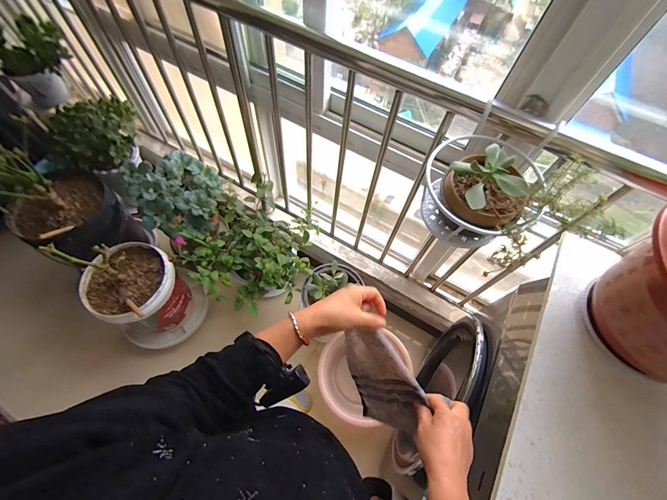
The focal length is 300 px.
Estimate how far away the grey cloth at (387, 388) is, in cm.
56.1
